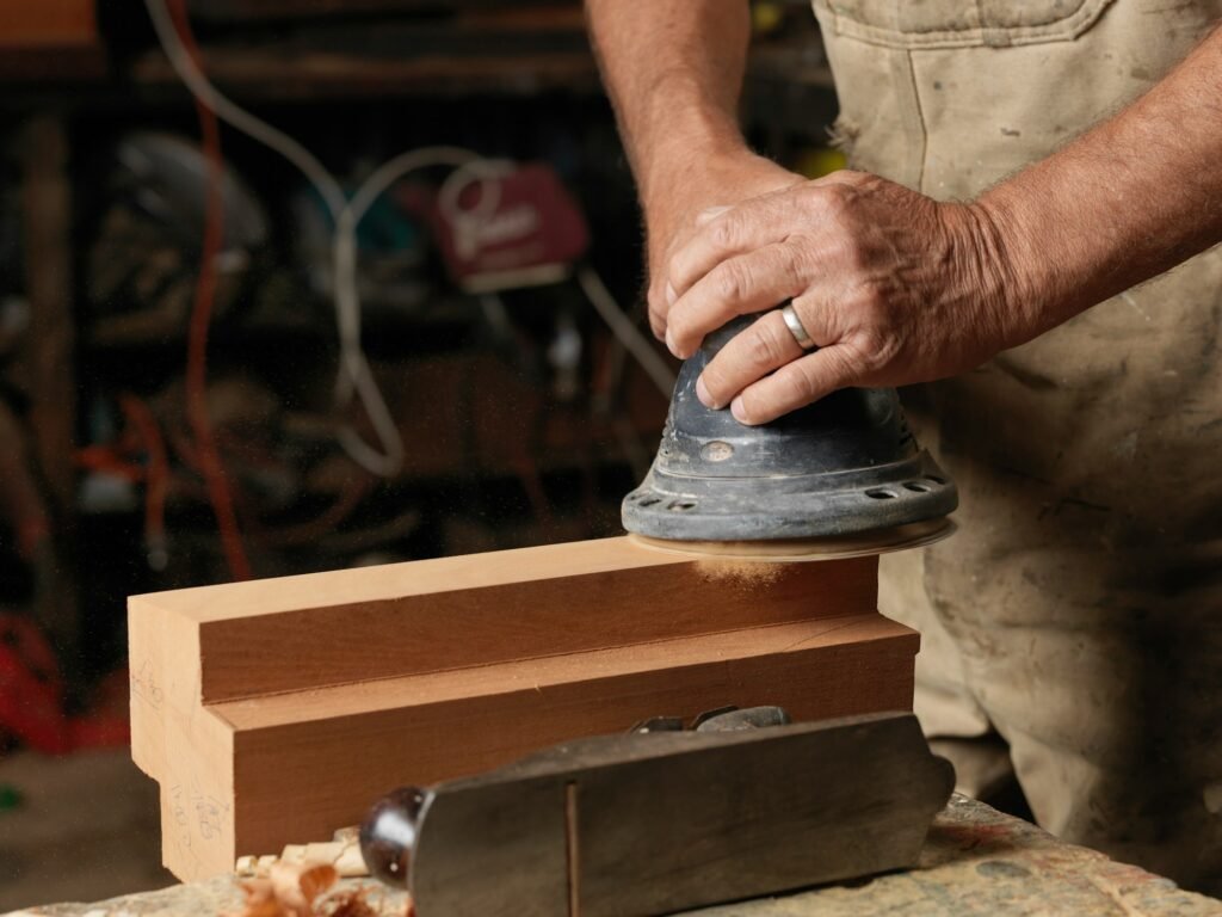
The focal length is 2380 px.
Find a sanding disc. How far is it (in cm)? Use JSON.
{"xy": [809, 545], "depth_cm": 108.7}
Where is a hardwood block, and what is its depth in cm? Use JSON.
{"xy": [470, 672], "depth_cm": 110.1}
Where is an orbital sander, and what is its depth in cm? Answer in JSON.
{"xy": [788, 478], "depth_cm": 108.5}
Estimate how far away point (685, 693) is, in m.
1.12
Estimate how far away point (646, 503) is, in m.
1.12
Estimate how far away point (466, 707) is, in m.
1.07
